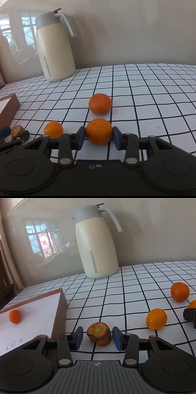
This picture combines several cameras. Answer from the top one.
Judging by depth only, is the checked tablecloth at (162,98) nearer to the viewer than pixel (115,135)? No
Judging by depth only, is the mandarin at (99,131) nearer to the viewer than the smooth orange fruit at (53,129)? Yes
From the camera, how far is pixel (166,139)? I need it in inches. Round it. About 5 in
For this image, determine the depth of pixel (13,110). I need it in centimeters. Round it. About 26 cm
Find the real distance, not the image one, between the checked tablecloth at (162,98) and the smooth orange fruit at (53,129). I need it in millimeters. About 227 mm
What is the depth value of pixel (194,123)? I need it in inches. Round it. About 6 in
